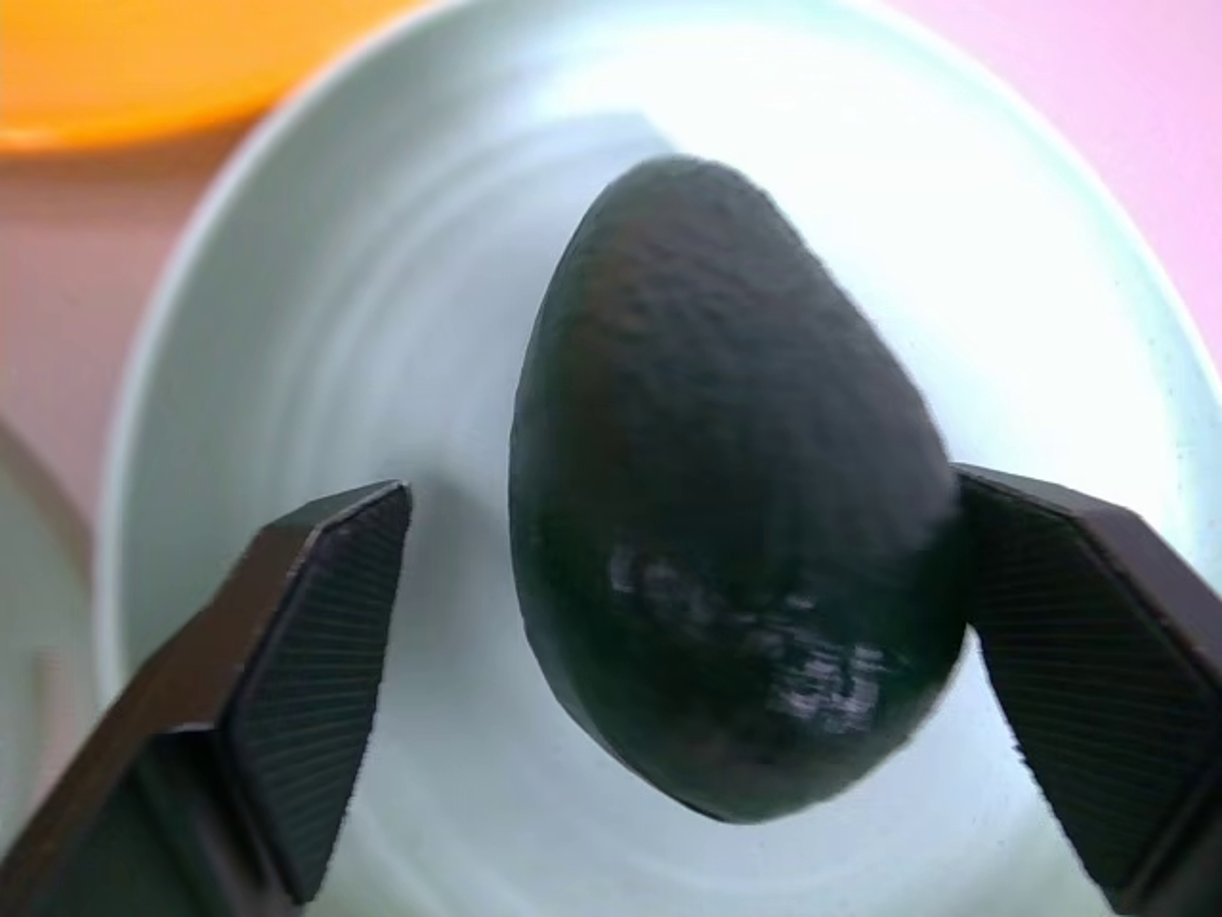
In reality, the small dark green avocado is 5.5 centimeters wide.
